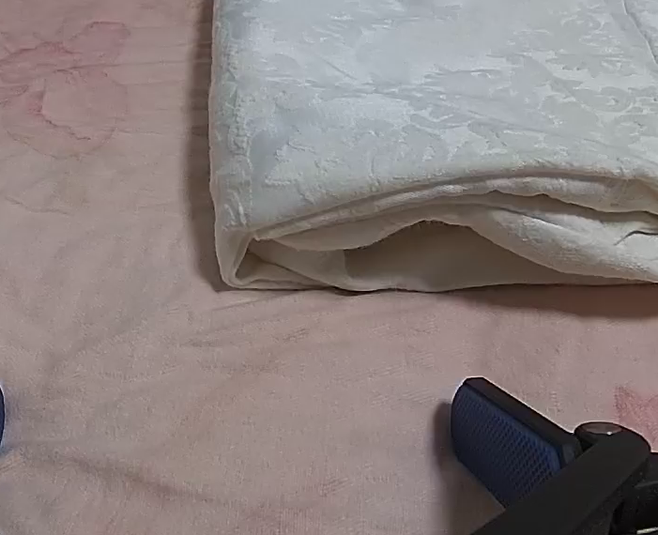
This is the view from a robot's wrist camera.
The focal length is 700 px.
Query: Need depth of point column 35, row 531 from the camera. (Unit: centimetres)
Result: Approximately 12.1 centimetres.
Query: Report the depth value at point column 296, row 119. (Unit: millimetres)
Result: The camera is 183 millimetres from point column 296, row 119.
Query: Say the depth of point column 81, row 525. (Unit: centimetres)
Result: It's about 12.4 centimetres away.
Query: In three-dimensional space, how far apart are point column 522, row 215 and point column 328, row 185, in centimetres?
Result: Around 4.9 centimetres, point to point.
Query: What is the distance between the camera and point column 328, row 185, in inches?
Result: I'd estimate 6.5 inches.
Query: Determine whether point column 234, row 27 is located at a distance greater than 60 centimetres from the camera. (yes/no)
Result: no
